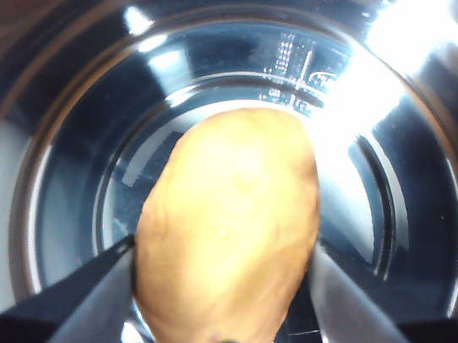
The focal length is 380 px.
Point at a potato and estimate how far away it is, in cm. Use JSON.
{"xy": [230, 218], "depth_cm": 11.0}
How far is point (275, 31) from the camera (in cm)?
15.3
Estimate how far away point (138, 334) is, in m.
0.158
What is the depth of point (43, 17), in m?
0.118
